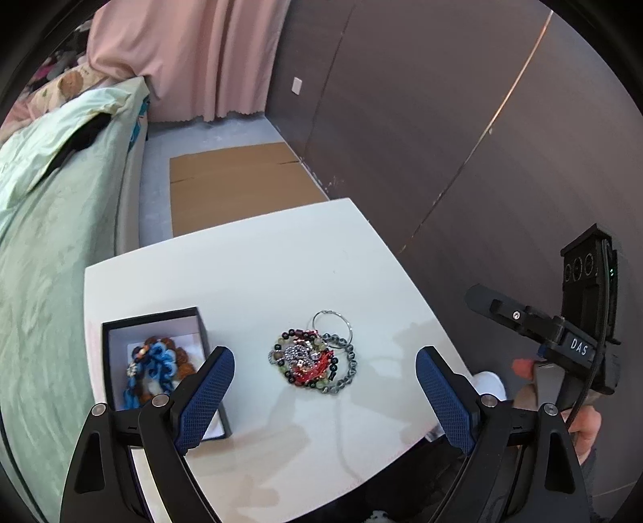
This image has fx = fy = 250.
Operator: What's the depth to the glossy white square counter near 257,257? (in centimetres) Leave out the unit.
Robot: 31
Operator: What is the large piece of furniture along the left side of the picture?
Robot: It is a bed with a pale green cover.
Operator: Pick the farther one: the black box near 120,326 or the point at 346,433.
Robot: point at 346,433
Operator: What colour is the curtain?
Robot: The curtain is pink.
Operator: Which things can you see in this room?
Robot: There is a white table with a pile of bracelets and an open box on it, a bed, a curtain, a flat piece of cardboard on the floor, and a black gripper with a device attached.
